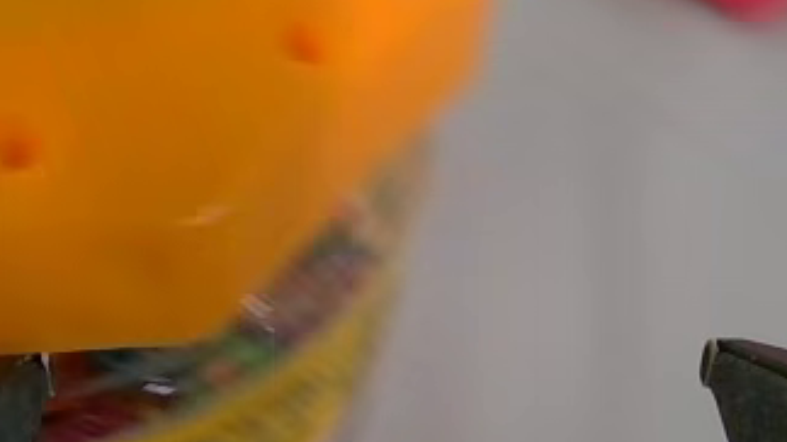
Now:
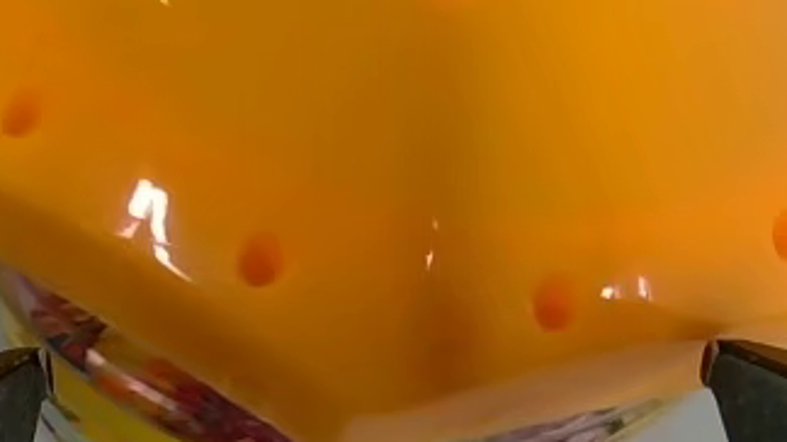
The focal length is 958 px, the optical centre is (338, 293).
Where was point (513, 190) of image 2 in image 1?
out of view
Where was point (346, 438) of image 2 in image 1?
moved
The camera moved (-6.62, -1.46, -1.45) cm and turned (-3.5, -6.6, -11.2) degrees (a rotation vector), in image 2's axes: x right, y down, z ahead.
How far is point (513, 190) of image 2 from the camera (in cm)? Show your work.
Same point in image 1: out of view, so can't triangulate
Estimated depth ~ 8.1 cm
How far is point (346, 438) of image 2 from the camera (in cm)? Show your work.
Same point in image 1: it moved, so can't triangulate
Estimated depth ~ 8.2 cm
